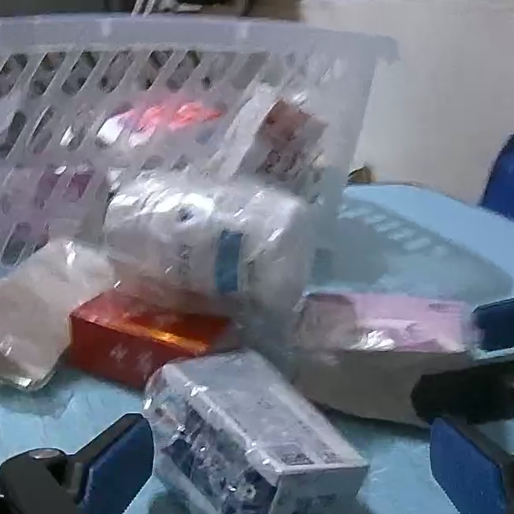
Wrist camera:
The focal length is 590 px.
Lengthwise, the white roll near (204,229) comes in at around 76 millimeters.
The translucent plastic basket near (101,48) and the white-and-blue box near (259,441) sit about 179 millimeters from each other.
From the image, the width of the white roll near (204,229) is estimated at 42 millimeters.
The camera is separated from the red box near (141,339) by 196 millimeters.
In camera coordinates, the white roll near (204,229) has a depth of 188 millimeters.
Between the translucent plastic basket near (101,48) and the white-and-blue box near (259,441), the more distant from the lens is the translucent plastic basket.
